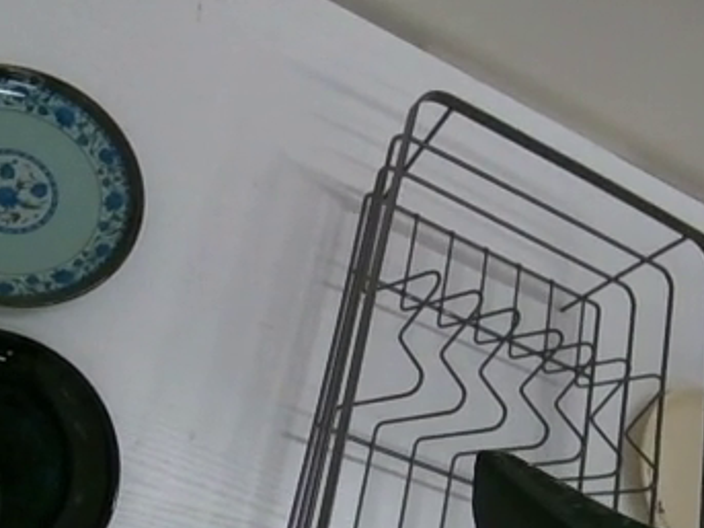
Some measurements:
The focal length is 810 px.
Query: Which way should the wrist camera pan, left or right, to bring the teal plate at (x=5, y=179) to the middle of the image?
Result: left
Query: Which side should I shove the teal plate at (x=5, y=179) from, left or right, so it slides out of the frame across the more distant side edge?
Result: left
